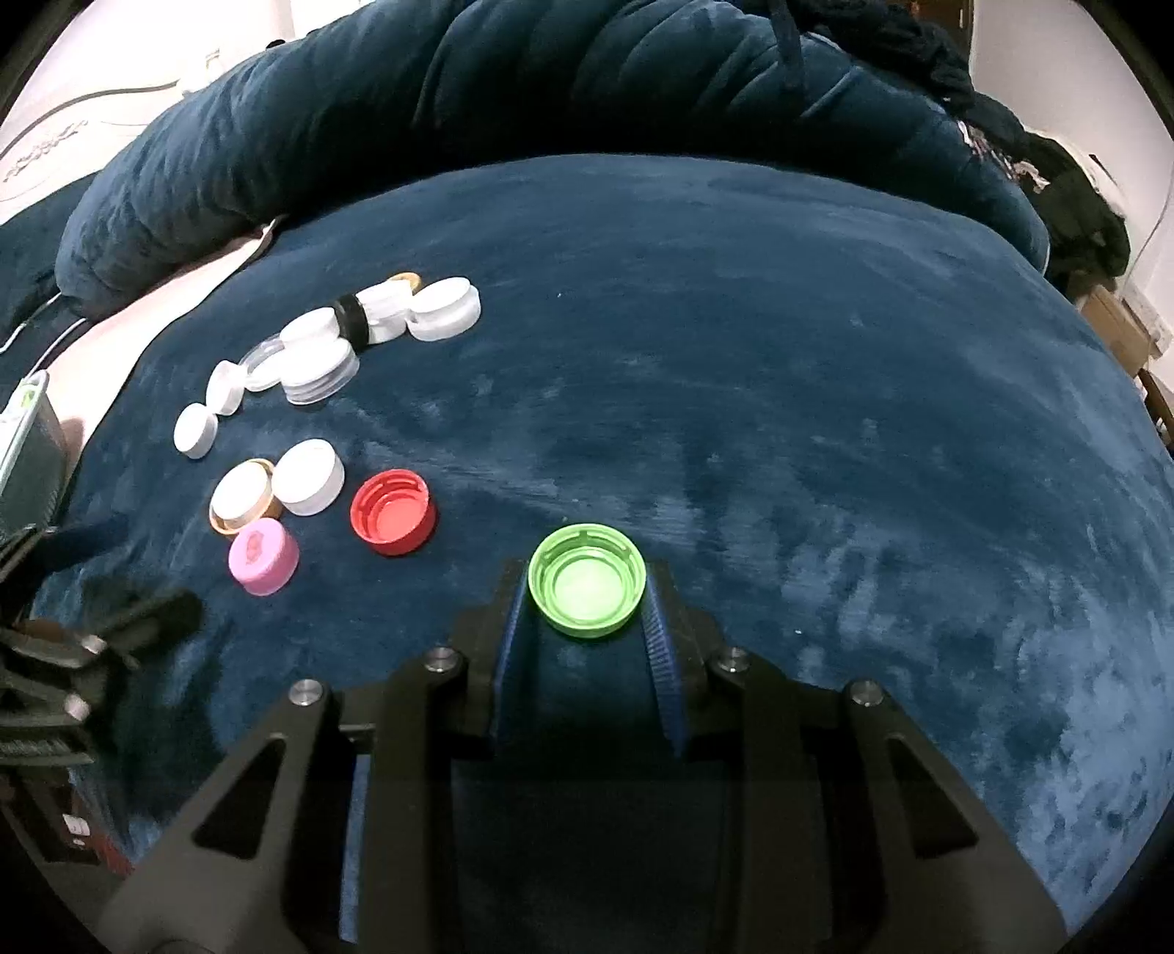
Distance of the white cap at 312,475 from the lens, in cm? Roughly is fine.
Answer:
Approximately 16 centimetres.
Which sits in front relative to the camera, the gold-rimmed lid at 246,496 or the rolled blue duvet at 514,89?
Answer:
The gold-rimmed lid.
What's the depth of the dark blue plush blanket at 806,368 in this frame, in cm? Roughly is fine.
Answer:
Approximately 19 centimetres.
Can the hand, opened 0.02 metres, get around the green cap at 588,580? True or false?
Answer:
False.
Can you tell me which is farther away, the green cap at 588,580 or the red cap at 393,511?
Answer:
The red cap.
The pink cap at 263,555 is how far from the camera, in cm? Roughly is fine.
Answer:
Approximately 13 centimetres.
